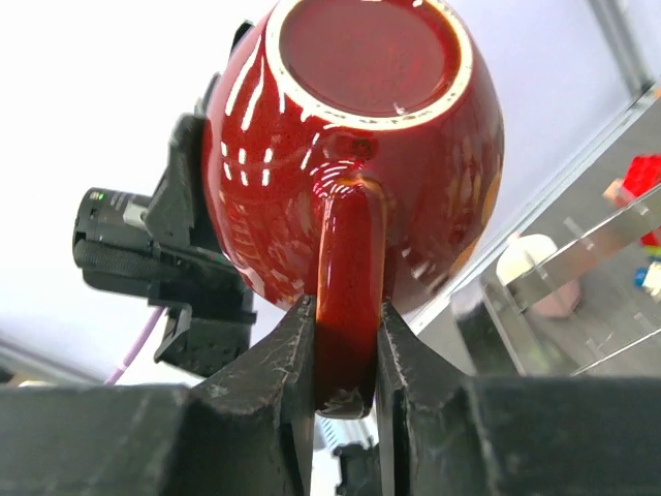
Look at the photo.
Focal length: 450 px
Prompt: Tell me the distance from the viewpoint to pixel (x=405, y=157). Measure in mm. No need to be exact.
Response: 116

Prompt: What's the distance to pixel (x=430, y=343) from the camera position? Measure in mm. No need to be exact.
Response: 770

Prompt: pixel (x=412, y=175) vs pixel (x=53, y=341), which is further away
Response: pixel (x=53, y=341)

Prompt: Work out whether pixel (x=40, y=136) or pixel (x=416, y=396) is the more distant one.
Response: pixel (x=40, y=136)

